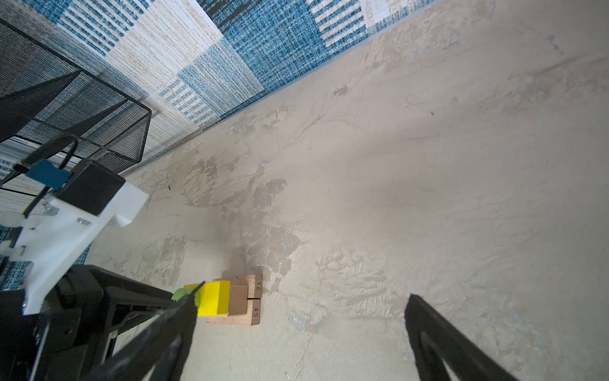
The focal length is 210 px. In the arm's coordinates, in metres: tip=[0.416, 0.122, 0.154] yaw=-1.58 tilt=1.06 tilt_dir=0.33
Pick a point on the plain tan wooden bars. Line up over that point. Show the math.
Plain tan wooden bars: at (254, 297)
Going straight down, the gripper lands at: (373, 311)
Gap right in the image ≈ -0.133 m
Gap up in the image ≈ 0.015 m
Image right, in the arm's axes = (cos(yaw), sin(yaw)) = (cos(-1.58), sin(-1.58)) = (-0.009, -1.000)
Image up, in the arm's axes = (-sin(yaw), cos(yaw)) = (1.000, -0.009)
Move = gap right × image right + gap up × image up = -0.133 × (-0.009, -1.000) + 0.015 × (1.000, -0.009) = (0.016, 0.133) m
Target = tip + move = (0.416, 0.122) + (0.016, 0.133) = (0.432, 0.255) m
Length of the move = √(0.016² + 0.133²) = 0.134 m
Already lined up (within 0.02 m)? 0.134 ≥ 0.02, so no
